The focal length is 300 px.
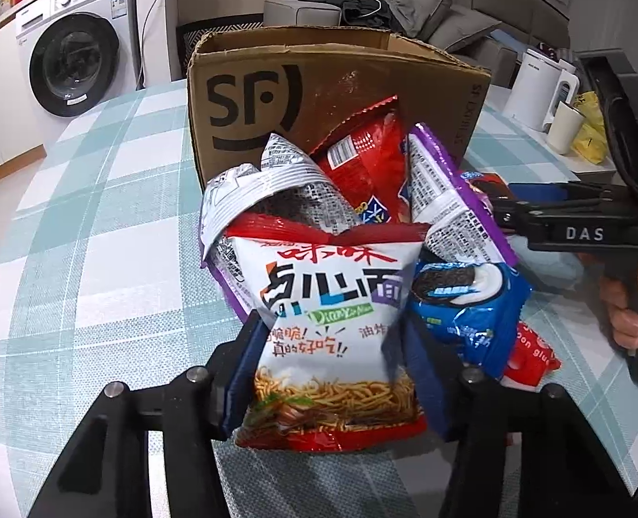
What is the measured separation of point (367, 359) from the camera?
0.303 ft

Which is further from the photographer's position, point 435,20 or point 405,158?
point 435,20

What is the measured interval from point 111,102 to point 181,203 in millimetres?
386

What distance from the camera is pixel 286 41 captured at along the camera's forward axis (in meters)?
0.246

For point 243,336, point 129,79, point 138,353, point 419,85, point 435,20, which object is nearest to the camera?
point 243,336

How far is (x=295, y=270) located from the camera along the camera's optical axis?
0.106 metres

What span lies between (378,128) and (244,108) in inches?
3.19

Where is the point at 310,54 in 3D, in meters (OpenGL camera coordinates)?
(-0.006, 0.115, -0.139)

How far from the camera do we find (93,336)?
0.146 m

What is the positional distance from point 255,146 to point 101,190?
0.602 ft

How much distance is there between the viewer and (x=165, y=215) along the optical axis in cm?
21.6

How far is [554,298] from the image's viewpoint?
0.185 m

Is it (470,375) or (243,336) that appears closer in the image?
(470,375)

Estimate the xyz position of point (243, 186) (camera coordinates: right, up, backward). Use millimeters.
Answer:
(-35, 33, -130)

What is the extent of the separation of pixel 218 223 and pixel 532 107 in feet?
3.158

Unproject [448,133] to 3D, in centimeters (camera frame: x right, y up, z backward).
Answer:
(10.5, 10.1, -20.8)

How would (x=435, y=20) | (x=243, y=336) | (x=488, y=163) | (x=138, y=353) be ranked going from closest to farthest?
(x=243, y=336), (x=138, y=353), (x=488, y=163), (x=435, y=20)

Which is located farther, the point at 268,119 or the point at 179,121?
the point at 179,121

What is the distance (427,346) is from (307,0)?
1583 mm

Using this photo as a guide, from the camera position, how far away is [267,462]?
0.117m

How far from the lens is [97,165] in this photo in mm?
259

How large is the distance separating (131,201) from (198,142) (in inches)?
4.27

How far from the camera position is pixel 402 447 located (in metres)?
0.124
